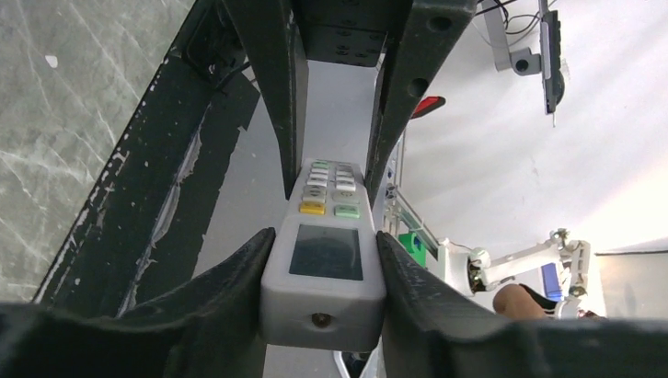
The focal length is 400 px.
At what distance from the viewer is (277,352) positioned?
47.8 centimetres

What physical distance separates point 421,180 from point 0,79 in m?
1.48

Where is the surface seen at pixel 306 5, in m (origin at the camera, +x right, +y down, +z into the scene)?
(-0.011, -0.074, 0.162)

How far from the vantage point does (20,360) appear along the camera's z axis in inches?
1.31

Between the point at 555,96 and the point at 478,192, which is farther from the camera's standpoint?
the point at 478,192

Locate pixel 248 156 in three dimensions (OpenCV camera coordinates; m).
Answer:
(-0.104, -0.039, 0.491)

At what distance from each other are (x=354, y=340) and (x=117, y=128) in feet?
1.09

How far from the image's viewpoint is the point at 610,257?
6.807ft

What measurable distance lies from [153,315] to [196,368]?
0.02 metres

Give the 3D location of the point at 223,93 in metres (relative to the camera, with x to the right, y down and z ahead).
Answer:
(-0.130, -0.112, 0.470)

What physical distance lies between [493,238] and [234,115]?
1.89 meters

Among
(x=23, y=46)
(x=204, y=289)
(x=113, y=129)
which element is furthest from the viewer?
(x=113, y=129)

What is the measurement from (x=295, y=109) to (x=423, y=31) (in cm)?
6.5

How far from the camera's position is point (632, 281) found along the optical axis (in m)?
1.97

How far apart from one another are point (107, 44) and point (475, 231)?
6.316 ft

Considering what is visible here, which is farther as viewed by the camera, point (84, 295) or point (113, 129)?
point (113, 129)

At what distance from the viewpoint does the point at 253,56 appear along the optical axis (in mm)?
156

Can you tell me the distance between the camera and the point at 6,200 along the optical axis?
0.28 meters

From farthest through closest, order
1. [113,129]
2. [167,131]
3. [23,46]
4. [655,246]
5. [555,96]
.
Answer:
1. [655,246]
2. [555,96]
3. [167,131]
4. [113,129]
5. [23,46]

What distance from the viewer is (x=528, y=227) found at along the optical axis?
6.275ft

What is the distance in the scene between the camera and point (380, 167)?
19.2 cm

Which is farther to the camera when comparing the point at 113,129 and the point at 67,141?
the point at 113,129

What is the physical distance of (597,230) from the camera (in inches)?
72.47
